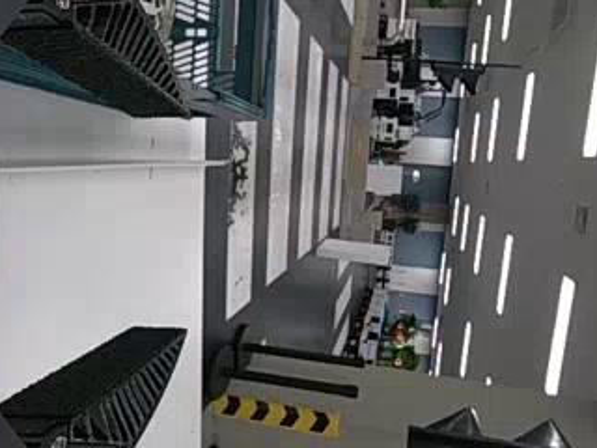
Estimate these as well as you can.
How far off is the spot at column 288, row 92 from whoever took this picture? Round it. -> 338cm
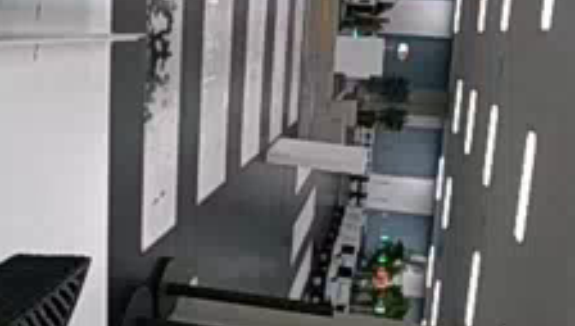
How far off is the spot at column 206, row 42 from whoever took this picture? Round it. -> 317cm
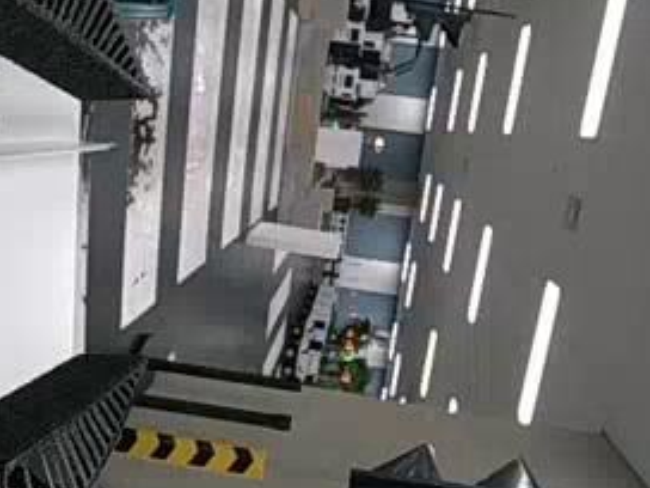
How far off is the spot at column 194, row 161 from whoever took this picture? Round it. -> 321cm
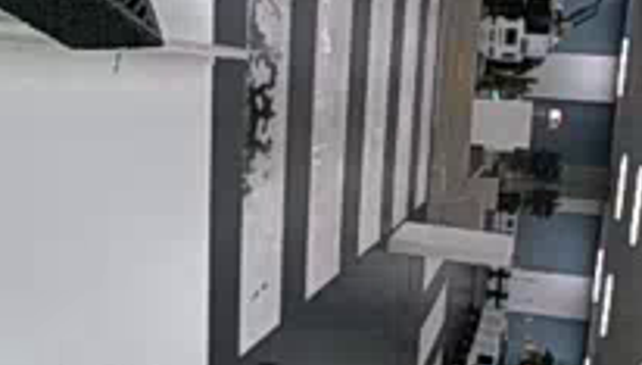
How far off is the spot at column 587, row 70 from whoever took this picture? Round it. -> 1356cm
